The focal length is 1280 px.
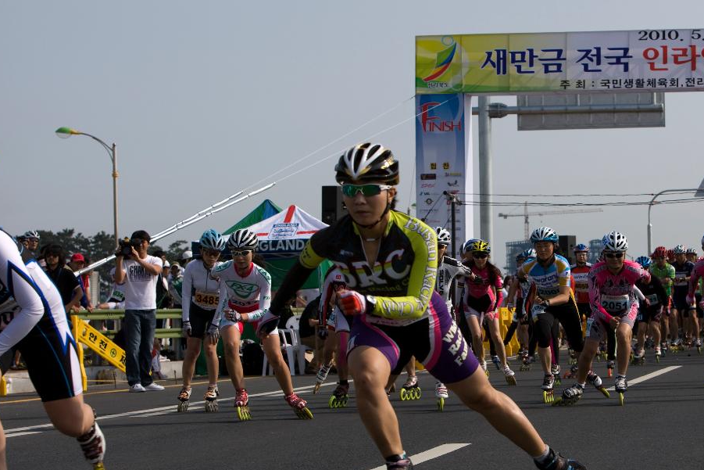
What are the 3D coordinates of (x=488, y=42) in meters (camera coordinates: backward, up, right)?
(-42.94, 6.48, 4.61)

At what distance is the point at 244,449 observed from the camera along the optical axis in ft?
32.8

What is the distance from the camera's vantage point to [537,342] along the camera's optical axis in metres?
16.1

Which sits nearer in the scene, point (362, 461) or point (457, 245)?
point (362, 461)

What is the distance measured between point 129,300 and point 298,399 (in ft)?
22.0

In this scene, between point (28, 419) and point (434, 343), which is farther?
point (28, 419)

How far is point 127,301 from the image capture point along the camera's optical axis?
18757mm

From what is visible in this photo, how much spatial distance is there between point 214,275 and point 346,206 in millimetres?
6875

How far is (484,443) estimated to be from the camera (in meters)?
9.92

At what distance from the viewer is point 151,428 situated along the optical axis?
39.4ft

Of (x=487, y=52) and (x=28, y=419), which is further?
(x=487, y=52)

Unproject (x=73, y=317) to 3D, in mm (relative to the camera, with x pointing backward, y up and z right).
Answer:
(-18763, -1199, -4061)

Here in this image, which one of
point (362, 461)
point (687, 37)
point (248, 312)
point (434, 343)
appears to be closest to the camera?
point (434, 343)

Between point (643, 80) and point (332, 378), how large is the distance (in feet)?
79.4

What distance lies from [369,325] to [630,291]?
335 inches

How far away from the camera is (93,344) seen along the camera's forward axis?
19.7 meters

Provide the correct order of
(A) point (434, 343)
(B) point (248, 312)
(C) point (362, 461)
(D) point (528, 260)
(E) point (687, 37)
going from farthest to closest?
(E) point (687, 37) → (D) point (528, 260) → (B) point (248, 312) → (C) point (362, 461) → (A) point (434, 343)

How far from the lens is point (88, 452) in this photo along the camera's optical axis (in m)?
6.55

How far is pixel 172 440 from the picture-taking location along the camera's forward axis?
1081 cm

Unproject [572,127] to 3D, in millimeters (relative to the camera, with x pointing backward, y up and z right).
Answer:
(-45411, 3853, 7871)

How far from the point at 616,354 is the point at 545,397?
0.92 m

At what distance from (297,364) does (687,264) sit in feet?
33.4

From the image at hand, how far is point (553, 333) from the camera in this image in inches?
648
